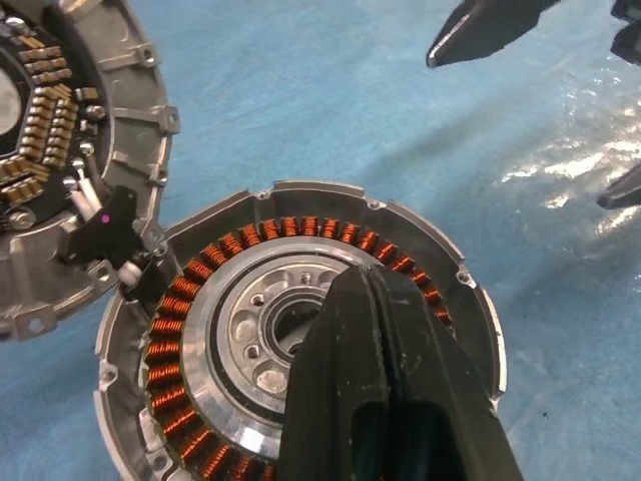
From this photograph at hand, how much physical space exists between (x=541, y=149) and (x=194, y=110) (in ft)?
0.572

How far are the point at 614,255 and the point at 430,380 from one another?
0.135m

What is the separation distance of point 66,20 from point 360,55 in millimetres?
187

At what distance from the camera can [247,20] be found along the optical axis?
0.262 metres

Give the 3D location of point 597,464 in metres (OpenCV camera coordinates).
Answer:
(0.072, 0.059, 0.103)

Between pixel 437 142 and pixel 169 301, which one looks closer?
pixel 169 301

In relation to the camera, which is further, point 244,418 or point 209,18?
point 209,18

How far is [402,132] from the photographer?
0.196m

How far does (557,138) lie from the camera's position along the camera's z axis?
20.2 cm

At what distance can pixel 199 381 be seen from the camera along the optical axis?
0.088 m

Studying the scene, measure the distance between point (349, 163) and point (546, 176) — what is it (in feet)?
0.302

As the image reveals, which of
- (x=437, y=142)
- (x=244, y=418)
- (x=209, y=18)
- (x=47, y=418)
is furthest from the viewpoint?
(x=209, y=18)

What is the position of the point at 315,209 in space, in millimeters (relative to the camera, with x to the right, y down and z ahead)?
(-2, -11, 123)

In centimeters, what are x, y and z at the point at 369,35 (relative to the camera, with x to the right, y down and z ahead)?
(3.0, -13.9, 25.9)

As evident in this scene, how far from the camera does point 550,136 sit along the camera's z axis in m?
0.202

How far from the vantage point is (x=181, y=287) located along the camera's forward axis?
104 mm

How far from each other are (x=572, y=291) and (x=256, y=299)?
4.43 inches

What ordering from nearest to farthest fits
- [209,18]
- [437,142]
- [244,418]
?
[244,418] < [437,142] < [209,18]

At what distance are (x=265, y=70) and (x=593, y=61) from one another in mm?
214

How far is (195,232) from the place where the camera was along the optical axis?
11.2cm

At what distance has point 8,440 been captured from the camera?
10.1 centimetres

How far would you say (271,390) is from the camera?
87mm

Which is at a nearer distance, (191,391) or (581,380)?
(191,391)
